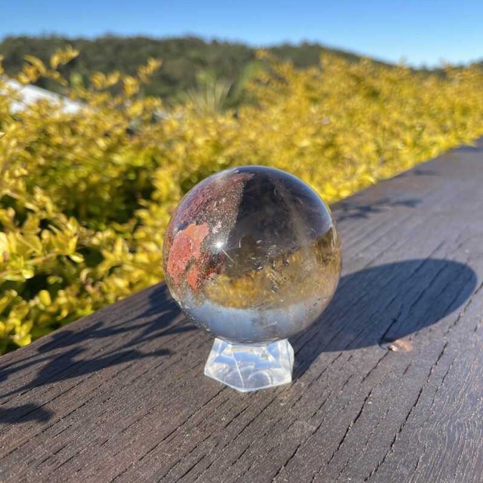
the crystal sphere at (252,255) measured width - 6.5 cm
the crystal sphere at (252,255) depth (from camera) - 23.1 cm
